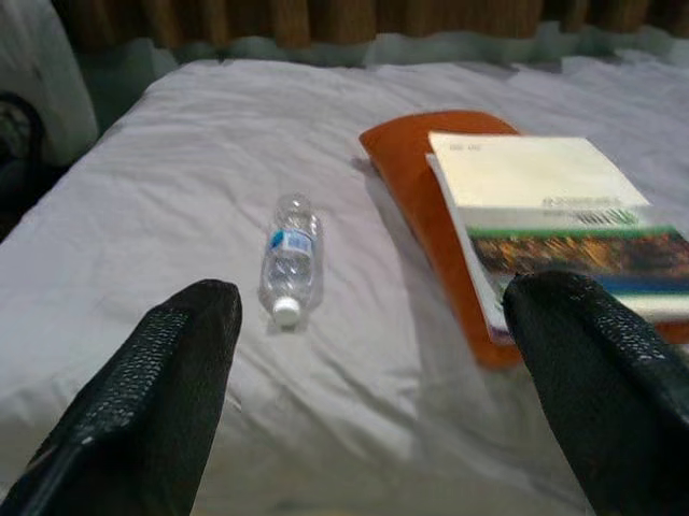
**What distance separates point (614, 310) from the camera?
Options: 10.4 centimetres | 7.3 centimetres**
7.3 centimetres

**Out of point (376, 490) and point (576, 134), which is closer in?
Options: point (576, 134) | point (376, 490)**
point (376, 490)

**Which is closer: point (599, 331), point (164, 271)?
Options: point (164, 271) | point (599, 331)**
point (599, 331)

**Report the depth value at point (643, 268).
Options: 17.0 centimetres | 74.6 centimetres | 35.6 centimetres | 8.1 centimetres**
35.6 centimetres

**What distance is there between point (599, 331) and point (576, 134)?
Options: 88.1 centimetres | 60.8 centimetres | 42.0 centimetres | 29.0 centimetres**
88.1 centimetres

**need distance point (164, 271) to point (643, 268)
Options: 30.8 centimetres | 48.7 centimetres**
48.7 centimetres

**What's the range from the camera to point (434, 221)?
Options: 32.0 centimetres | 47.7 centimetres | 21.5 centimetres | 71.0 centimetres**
47.7 centimetres

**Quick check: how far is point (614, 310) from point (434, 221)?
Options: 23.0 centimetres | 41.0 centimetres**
41.0 centimetres

